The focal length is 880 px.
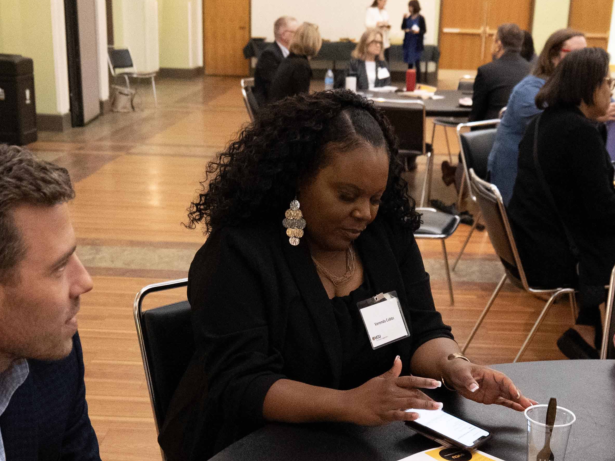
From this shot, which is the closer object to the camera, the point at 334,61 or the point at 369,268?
the point at 369,268

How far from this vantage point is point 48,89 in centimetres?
969

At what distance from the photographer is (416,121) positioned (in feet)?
19.5

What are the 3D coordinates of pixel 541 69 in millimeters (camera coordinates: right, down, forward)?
(1341, -908, 5159)

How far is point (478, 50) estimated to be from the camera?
16.9m

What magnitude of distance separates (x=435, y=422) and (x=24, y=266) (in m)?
0.74

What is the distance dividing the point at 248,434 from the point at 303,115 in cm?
66

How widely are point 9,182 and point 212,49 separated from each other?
16473mm

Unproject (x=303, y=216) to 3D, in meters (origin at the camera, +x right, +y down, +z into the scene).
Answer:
(-0.01, -0.02, 1.78)

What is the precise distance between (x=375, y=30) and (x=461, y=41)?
8.50 meters

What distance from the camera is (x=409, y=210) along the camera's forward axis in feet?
6.57

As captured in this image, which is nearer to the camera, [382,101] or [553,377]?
[553,377]

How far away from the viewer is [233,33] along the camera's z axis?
1696 cm

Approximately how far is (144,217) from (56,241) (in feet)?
16.9

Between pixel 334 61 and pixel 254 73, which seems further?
pixel 334 61

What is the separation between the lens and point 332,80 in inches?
309

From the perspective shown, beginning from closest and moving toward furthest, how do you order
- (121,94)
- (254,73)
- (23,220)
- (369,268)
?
(23,220)
(369,268)
(254,73)
(121,94)

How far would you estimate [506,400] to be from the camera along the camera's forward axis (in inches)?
60.4

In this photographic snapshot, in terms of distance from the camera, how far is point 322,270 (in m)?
1.80

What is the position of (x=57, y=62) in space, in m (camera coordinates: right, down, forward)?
(-2.62, -1.74, 9.61)

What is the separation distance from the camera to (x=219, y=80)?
659 inches

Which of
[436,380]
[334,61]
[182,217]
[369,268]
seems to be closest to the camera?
[436,380]

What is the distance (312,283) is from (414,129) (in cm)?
432
